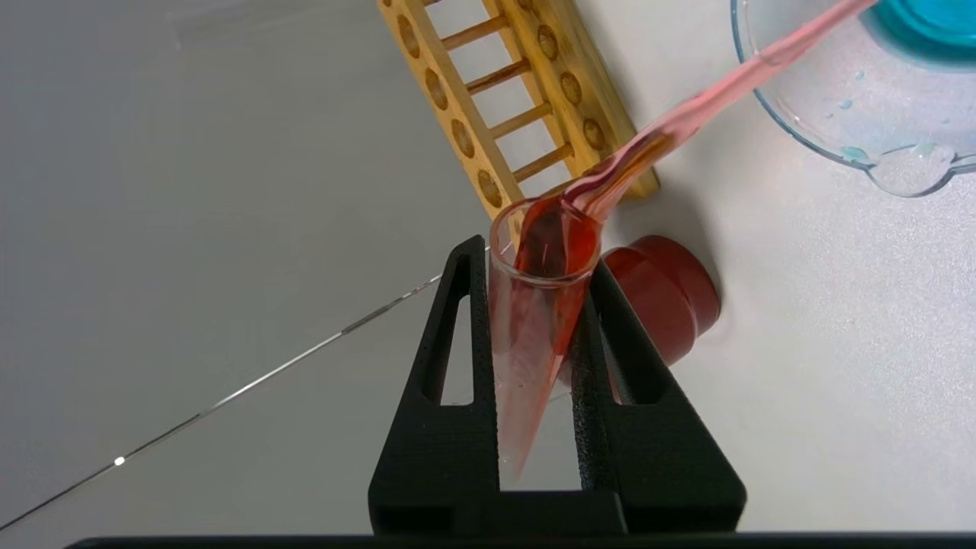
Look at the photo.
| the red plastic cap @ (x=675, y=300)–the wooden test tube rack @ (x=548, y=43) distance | 16.2 centimeters |
